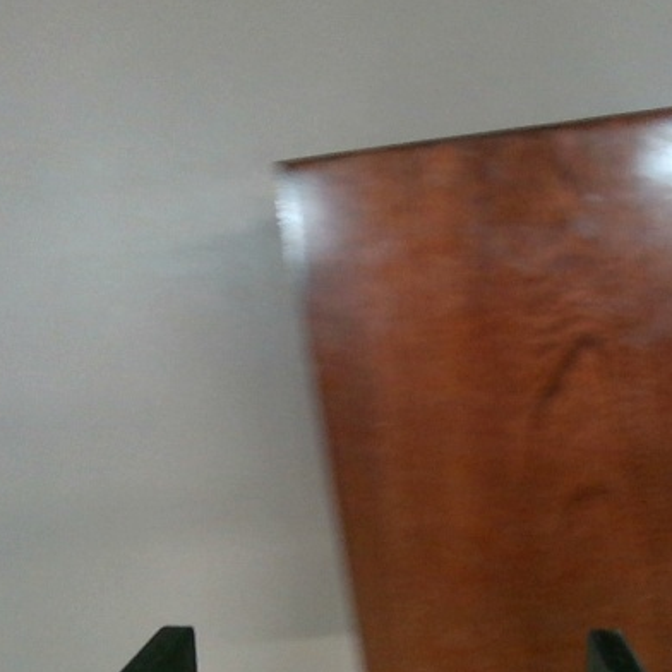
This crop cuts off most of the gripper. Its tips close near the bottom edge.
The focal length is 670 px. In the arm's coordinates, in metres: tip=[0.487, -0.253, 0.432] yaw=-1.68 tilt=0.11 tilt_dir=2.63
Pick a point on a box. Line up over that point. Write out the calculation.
Box: pixel (539, 405)
Going straight down, the gripper lands at: (431, 444)
Gap right in the picture ~ 0.063 m
Gap up in the picture ~ 0.023 m
Picture right, in the arm's axes = (cos(yaw), sin(yaw)) = (cos(-1.68), sin(-1.68)) = (-0.109, -0.994)
Picture up, in the arm's axes = (-sin(yaw), cos(yaw)) = (0.994, -0.109)
Move = gap right * picture right + gap up * picture up = 0.063 * (-0.109, -0.994) + 0.023 * (0.994, -0.109) = (0.016, -0.065) m
Target = tip + move = (0.487, -0.253) + (0.016, -0.065) = (0.503, -0.318) m
Length of the move = sqrt(0.016**2 + (-0.065)**2) = 0.067 m
Lined up already (within 0.02 m)? 0.067 >= 0.02, so no
